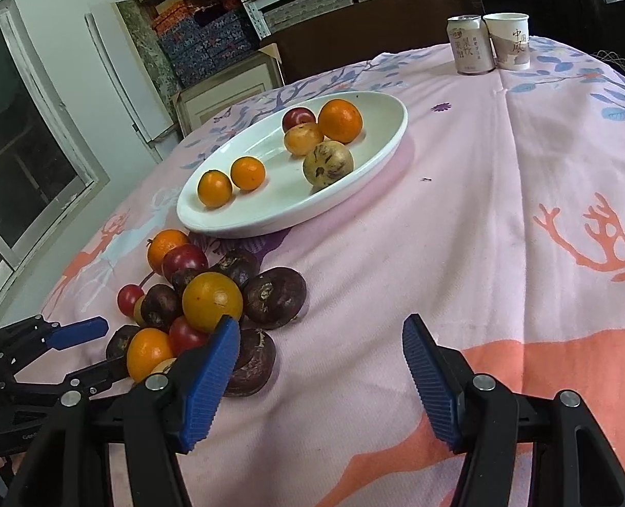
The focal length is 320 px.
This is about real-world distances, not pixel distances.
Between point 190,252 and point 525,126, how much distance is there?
32.1cm

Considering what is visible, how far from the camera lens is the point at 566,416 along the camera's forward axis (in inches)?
1.99

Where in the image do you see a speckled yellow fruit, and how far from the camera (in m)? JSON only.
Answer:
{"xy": [327, 163], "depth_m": 0.239}

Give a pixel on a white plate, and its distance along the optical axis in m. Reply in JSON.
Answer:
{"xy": [274, 201], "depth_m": 0.292}

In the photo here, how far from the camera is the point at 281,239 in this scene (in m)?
0.254

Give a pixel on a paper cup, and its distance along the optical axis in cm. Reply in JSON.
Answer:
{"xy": [510, 41], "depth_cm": 30.3}

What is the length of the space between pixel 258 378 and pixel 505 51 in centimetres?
49.8

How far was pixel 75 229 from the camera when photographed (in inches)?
42.25

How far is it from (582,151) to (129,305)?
0.409 meters

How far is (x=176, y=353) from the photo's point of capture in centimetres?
18.2

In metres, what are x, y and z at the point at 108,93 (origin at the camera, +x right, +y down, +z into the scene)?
(-0.997, -0.759, 1.149)

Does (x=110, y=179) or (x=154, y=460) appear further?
(x=110, y=179)

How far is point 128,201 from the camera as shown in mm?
519

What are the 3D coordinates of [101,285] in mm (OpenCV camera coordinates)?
(-263, 43, 329)

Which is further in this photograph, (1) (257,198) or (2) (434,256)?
(1) (257,198)

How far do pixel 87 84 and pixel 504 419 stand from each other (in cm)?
169.0

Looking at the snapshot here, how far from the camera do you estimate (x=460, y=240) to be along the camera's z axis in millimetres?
179

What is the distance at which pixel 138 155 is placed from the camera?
1.352m

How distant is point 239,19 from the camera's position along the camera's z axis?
3.792 ft

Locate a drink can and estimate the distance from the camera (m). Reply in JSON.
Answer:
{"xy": [470, 45], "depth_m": 0.340}

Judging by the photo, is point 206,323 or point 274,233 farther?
point 274,233
